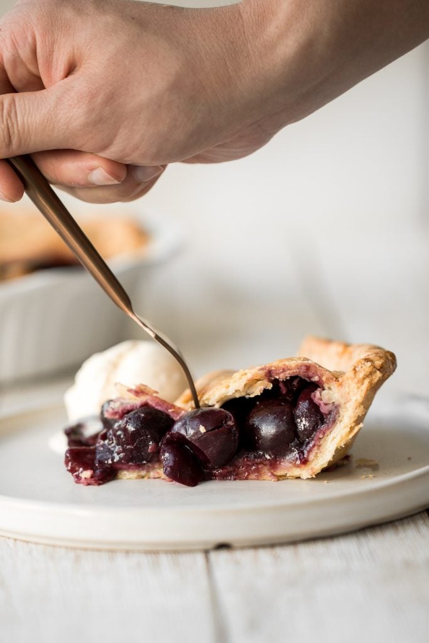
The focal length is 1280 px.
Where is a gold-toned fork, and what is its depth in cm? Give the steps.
Location: (86, 252)
Edge pixels: (11, 157), (198, 406)
Span in pixels = √((198 - 11)² + (406 - 157)²) = 311 px
True span ≈ 10.3 cm
Distance = focal length · true span / span in pixels = 1280 · 10.3 / 311 = 42.4 cm
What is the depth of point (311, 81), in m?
0.424
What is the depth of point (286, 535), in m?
0.380
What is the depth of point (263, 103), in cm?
42.4
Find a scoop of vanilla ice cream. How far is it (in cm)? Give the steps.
Location: (126, 373)
Edge pixels: (65, 394), (175, 362)
Span in pixels = √((175 - 65)² + (394 - 362)²) = 115 px
True span ≈ 4.5 cm
Distance = focal length · true span / span in pixels = 1280 · 4.5 / 115 = 50.1 cm
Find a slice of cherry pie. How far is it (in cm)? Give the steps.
Location: (238, 422)
Edge pixels: (65, 463), (392, 370)
Span in pixels = √((392 - 65)² + (463 - 370)²) = 340 px
True span ≈ 11.2 cm
Distance = focal length · true span / span in pixels = 1280 · 11.2 / 340 = 42.2 cm
